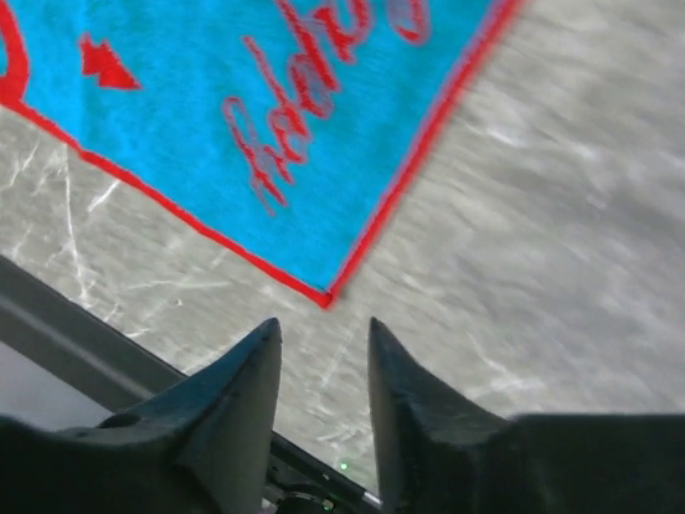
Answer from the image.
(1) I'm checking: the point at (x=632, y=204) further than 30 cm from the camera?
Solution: No.
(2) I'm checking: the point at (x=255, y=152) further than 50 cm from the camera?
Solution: No.
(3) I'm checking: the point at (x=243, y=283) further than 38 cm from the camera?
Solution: No.
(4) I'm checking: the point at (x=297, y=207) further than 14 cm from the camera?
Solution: Yes.
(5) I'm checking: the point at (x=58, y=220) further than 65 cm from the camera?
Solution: No.
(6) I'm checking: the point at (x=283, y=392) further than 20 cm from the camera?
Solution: Yes.
